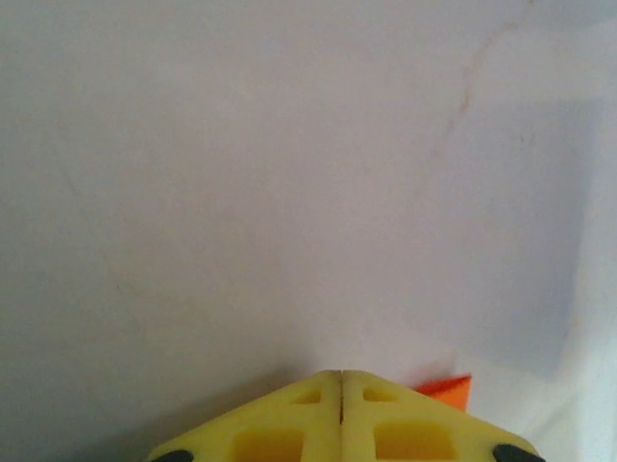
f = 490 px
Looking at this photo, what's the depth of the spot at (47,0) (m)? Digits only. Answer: 0.056
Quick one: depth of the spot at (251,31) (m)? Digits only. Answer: 0.076
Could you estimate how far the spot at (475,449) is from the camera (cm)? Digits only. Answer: 6.3
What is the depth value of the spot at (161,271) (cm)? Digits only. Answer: 7.2
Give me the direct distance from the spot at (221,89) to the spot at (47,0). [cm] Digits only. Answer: 2.5
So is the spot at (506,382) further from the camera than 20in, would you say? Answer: no
